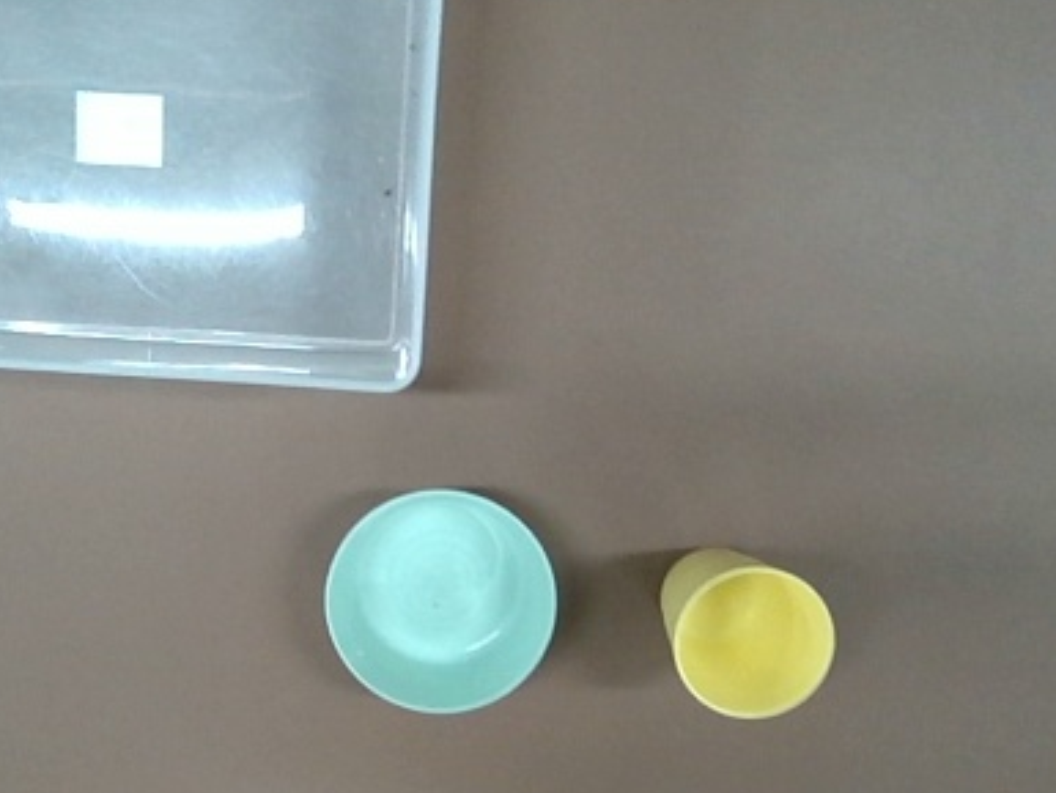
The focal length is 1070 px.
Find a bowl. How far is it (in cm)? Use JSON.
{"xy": [442, 599], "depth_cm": 59.0}
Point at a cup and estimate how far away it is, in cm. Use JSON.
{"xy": [752, 635], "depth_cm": 57.5}
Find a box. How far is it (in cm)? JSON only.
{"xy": [426, 130], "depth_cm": 45.1}
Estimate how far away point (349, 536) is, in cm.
55.9
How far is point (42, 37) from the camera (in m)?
0.535
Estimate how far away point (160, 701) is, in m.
0.604
